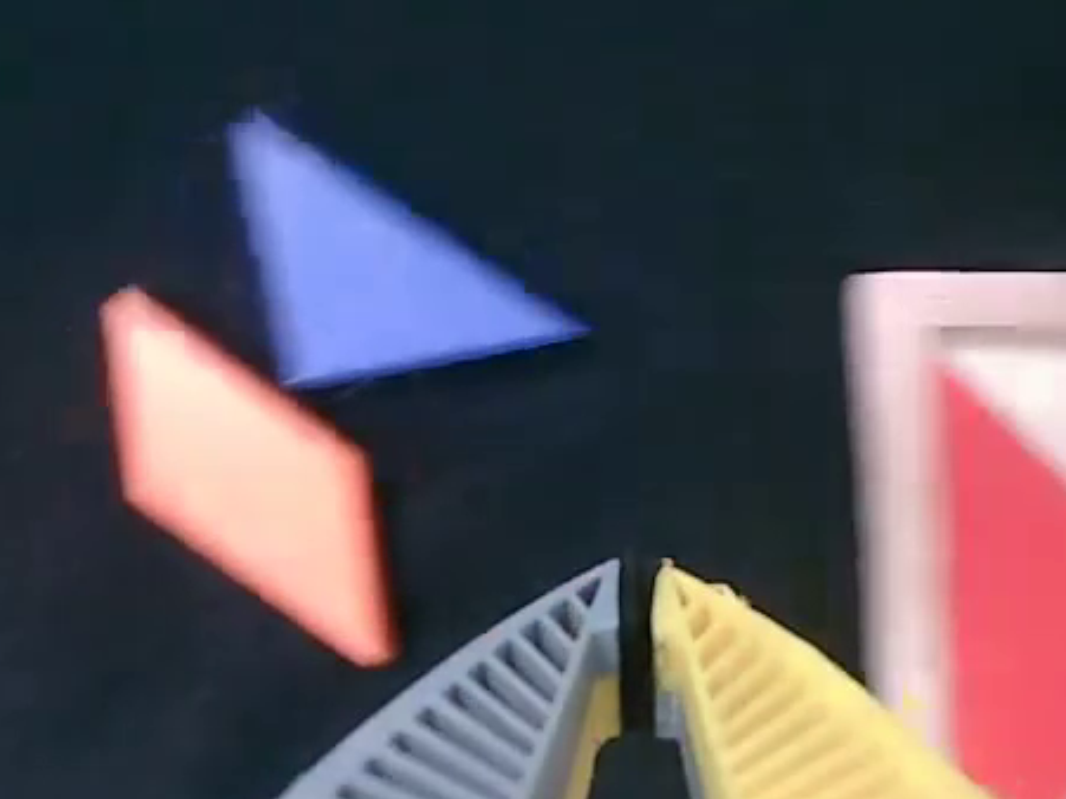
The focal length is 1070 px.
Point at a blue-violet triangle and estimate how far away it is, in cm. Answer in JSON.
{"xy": [360, 265], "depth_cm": 18.7}
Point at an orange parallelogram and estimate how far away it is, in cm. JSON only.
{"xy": [244, 471], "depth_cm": 18.5}
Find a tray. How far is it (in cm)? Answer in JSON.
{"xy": [889, 471], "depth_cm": 19.0}
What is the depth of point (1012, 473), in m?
0.192
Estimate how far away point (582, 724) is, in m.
0.111
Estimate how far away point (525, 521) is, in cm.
19.0
